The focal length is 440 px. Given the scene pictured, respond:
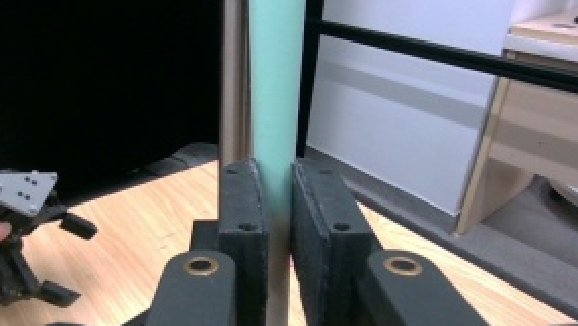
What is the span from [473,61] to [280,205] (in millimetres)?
1187

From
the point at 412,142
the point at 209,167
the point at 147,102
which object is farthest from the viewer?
the point at 412,142

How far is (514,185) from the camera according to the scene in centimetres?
192.0

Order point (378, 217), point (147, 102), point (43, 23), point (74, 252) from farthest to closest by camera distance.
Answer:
point (147, 102) → point (43, 23) → point (378, 217) → point (74, 252)

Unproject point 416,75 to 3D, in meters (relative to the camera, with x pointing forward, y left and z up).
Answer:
(1.666, -0.456, 0.316)

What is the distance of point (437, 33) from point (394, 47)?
12.97 inches

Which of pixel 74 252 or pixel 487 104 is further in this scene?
pixel 487 104

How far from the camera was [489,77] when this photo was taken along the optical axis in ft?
4.87

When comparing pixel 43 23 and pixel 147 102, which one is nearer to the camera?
pixel 43 23

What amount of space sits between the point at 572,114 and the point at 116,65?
55.00 inches

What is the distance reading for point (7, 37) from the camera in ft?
3.73

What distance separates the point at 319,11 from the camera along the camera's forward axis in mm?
1520

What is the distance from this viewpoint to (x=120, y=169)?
156.9 centimetres

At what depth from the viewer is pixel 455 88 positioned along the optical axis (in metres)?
1.58

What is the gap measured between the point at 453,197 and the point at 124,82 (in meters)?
1.25

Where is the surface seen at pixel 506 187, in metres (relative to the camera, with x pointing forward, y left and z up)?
(1.851, -0.850, -0.098)

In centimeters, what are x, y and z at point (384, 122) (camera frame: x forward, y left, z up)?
(182.8, -37.5, 16.2)

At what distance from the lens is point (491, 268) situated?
1.57m

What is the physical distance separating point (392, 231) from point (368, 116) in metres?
1.28

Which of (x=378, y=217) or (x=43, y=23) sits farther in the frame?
(x=43, y=23)

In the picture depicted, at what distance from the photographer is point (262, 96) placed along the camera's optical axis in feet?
0.31

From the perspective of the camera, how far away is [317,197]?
89 mm

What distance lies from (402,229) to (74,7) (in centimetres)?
113.9
